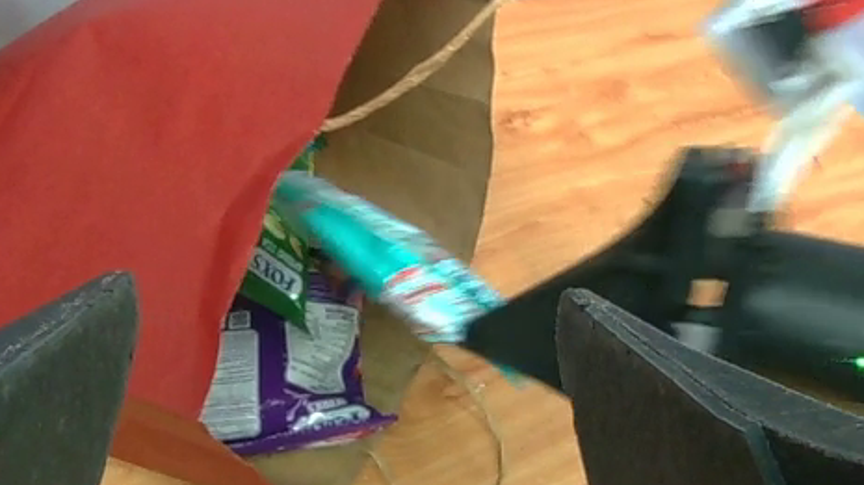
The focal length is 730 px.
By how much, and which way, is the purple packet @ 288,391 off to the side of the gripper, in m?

Left by 0.034 meters

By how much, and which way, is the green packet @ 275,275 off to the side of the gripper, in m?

Left by 0.046 meters

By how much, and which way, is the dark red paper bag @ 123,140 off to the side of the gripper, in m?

Left by 0.097 meters

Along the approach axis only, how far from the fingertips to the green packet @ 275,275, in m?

0.164 meters

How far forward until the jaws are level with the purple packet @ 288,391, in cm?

9.8 centimeters

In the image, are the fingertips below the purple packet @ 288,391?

No

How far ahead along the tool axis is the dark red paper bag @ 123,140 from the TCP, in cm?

13.5 centimeters

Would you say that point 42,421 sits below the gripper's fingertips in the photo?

Yes

